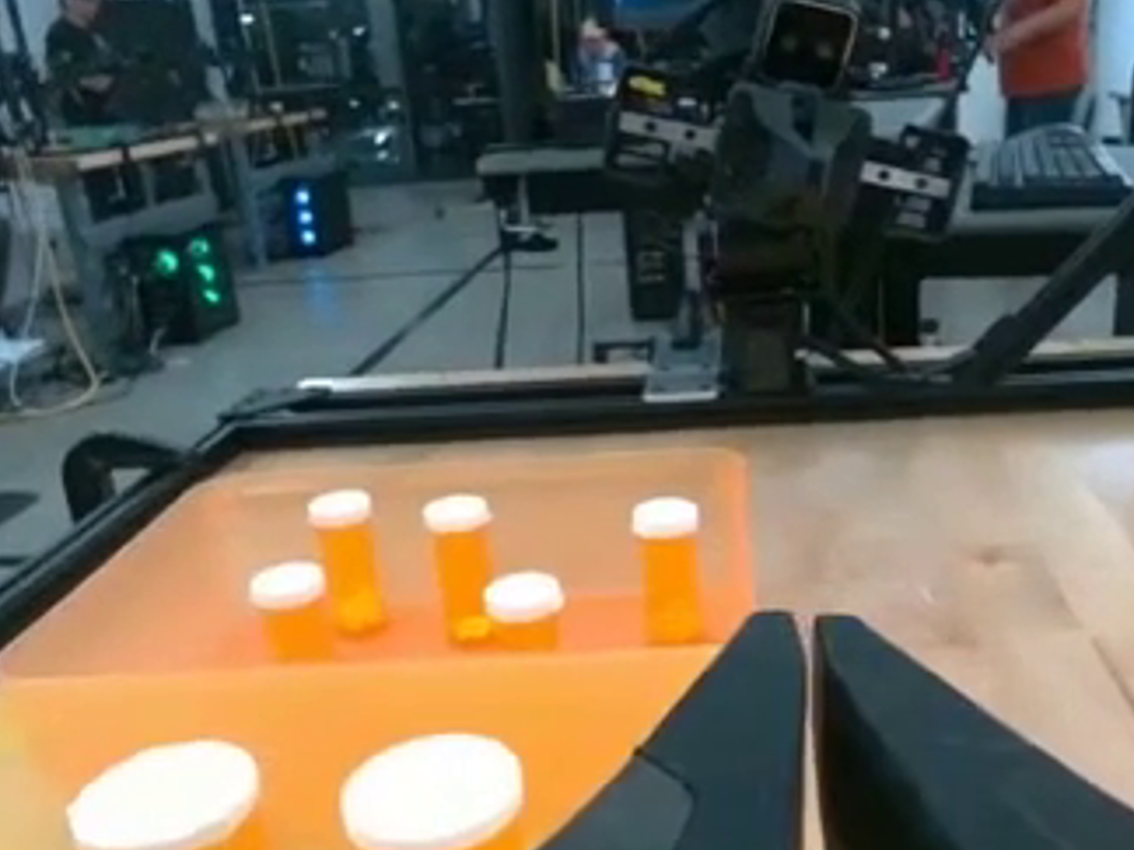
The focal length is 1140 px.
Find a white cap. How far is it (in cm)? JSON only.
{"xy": [435, 792], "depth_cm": 28.3}
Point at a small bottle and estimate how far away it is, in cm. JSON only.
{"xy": [341, 512], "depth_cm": 48.9}
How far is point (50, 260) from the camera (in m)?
3.982
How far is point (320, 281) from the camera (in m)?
5.243
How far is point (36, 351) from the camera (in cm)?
392.1
